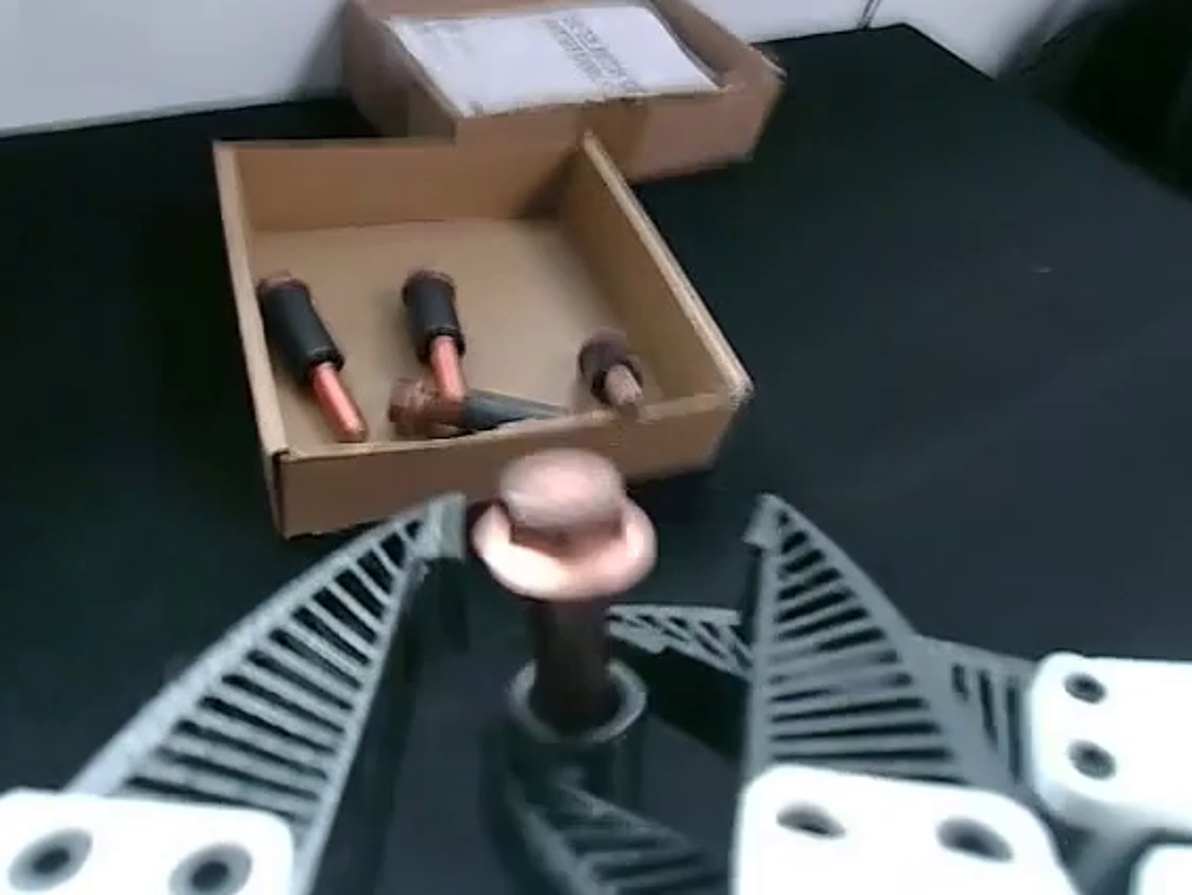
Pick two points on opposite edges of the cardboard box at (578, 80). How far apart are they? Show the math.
Actual span ≈ 21.8 cm
Endpoints: (344, 80), (781, 80)
Apparent span = 781 - 344 = 437 px
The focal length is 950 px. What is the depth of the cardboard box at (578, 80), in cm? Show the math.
Depth = focal length * actual span / apparent span = 950 * 21.8 / 437 = 47.4 cm
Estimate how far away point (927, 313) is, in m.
0.404
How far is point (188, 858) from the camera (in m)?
0.074
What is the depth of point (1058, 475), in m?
0.345
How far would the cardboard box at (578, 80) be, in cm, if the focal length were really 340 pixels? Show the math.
Depth = focal length * actual span / apparent span = 340 * 21.8 / 437 = 17.0 cm
